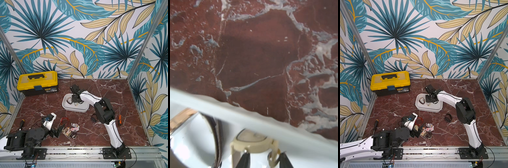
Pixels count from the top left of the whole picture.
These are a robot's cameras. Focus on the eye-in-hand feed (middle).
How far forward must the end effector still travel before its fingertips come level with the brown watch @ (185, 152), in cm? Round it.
approximately 2 cm
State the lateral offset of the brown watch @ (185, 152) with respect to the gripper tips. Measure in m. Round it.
0.09 m to the left
